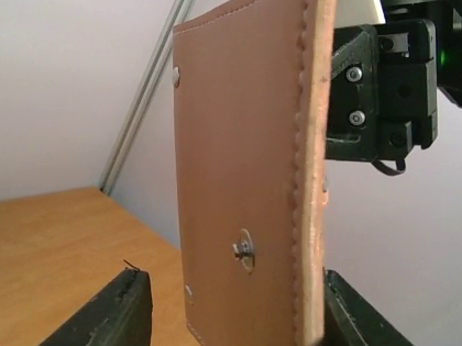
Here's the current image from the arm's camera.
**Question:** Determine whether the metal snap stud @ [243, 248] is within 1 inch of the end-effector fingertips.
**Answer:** yes

